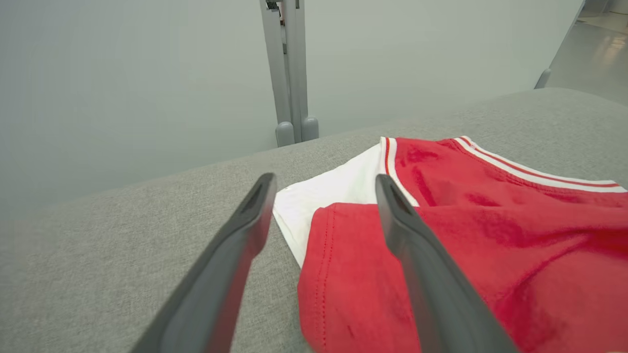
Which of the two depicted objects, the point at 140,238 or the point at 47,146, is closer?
the point at 140,238

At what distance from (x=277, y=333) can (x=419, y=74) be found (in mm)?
656

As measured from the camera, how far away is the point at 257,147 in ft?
1.912

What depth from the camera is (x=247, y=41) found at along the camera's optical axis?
1.420 ft

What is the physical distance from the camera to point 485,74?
27.24 inches

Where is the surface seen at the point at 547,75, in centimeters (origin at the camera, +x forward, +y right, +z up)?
(80.8, 83.2, 36.0)

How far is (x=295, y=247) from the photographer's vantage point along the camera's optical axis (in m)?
0.189

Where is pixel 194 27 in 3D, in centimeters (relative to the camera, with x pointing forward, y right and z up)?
(39.0, -19.7, 24.7)

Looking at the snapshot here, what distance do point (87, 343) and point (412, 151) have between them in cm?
28.4

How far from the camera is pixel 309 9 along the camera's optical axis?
0.435 m

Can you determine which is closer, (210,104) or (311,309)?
(311,309)

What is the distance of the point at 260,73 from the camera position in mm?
478

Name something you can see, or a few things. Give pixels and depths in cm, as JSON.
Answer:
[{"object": "grey metal post", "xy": [293, 70], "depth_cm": 50.1}]

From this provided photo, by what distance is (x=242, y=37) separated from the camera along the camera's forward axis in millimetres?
426

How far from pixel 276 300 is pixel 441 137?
10.24 inches

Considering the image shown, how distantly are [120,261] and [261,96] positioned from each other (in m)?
0.403

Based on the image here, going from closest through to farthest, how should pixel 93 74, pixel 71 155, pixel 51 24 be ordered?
pixel 51 24 → pixel 93 74 → pixel 71 155

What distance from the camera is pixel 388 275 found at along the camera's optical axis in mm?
158
